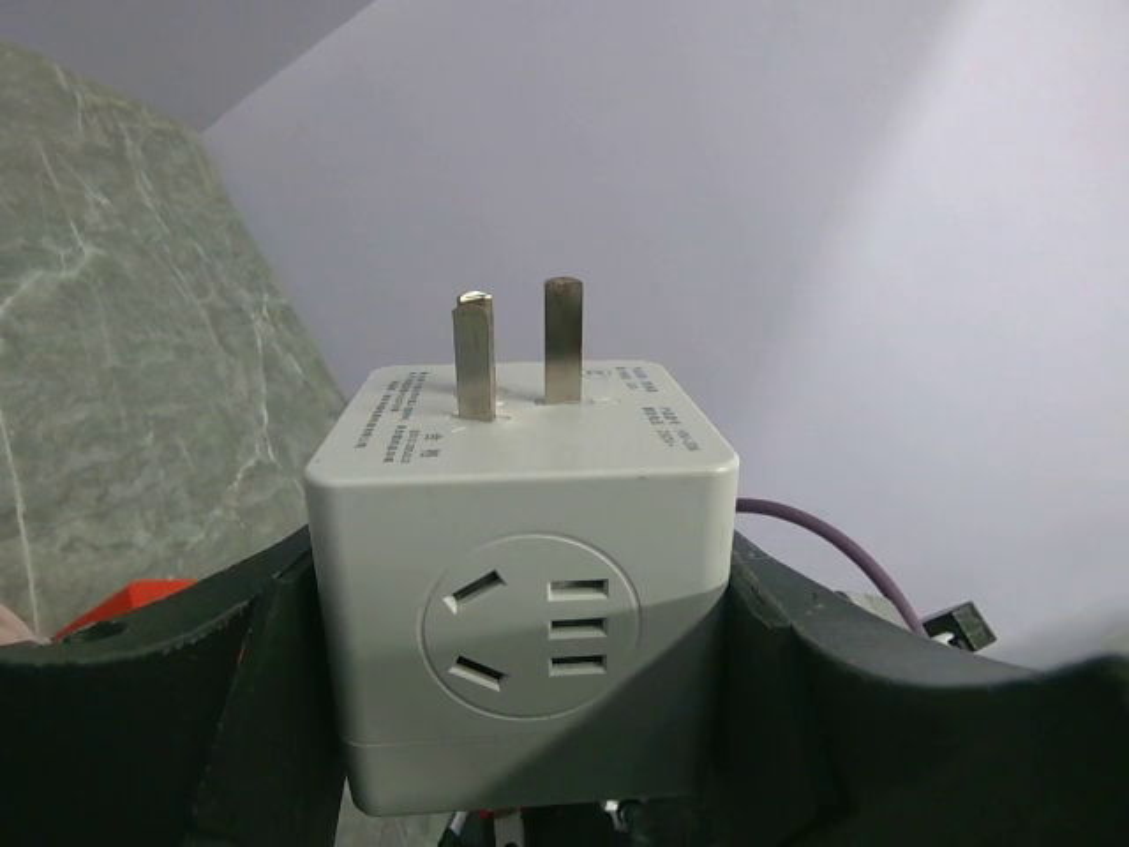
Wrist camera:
The plug near (523, 519) is roughly 2.2 inches across.
In camera coordinates, the plug near (523, 519) has a depth of 3.5 inches.
